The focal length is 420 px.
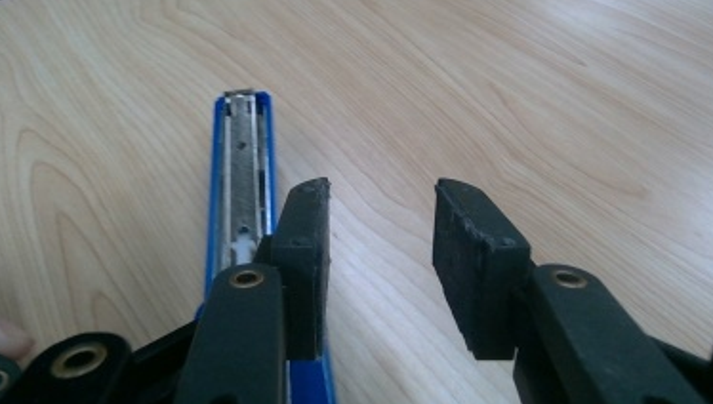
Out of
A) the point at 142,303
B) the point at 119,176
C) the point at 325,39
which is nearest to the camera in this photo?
the point at 142,303

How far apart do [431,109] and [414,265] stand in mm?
94

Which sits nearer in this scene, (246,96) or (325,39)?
(246,96)

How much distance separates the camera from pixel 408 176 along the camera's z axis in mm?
204

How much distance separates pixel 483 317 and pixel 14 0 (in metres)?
0.38

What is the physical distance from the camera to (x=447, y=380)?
0.15 metres

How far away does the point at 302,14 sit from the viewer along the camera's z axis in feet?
0.91

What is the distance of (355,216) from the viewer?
19.2cm

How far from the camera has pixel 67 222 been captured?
0.19 m

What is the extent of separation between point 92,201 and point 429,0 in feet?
0.80

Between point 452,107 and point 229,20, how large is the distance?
0.533 ft

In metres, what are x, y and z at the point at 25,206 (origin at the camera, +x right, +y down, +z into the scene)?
(-0.159, 0.002, 0.195)

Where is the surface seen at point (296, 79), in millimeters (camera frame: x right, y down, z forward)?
(-35, -73, 242)

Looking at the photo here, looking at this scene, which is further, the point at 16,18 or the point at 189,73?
the point at 16,18

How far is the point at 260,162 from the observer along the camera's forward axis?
164mm

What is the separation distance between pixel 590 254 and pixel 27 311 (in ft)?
0.78

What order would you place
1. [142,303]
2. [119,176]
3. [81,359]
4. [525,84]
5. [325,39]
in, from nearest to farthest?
[81,359] < [142,303] < [119,176] < [525,84] < [325,39]

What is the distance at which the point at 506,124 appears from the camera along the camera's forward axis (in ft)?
0.73

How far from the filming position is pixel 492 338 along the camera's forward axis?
0.08 m

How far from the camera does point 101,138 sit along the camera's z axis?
218mm

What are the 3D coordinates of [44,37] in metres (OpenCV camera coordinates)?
(-0.206, -0.109, 0.266)

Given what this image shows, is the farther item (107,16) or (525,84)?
(107,16)

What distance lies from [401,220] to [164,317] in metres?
0.11
